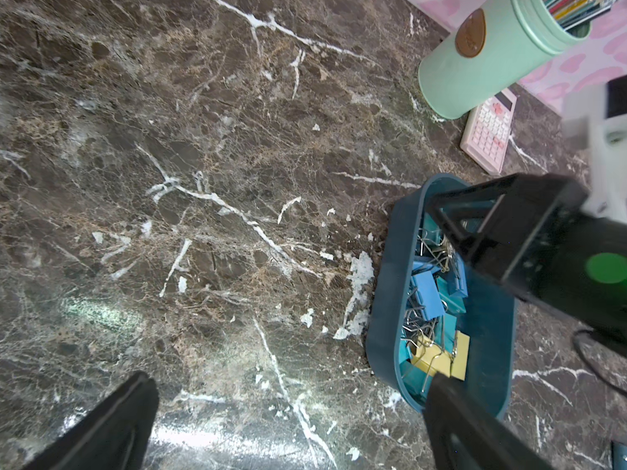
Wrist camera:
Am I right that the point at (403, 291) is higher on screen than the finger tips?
Yes.
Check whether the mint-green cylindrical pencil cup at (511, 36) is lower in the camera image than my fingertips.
No.
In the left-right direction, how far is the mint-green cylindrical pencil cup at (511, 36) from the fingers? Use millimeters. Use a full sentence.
In the left-right direction, the mint-green cylindrical pencil cup at (511, 36) is displaced from the claw by 257 mm to the right.
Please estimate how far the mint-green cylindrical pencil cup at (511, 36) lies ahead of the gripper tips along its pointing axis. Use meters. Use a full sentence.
Along where the gripper points, the separation between its tips and the mint-green cylindrical pencil cup at (511, 36) is 0.319 m.
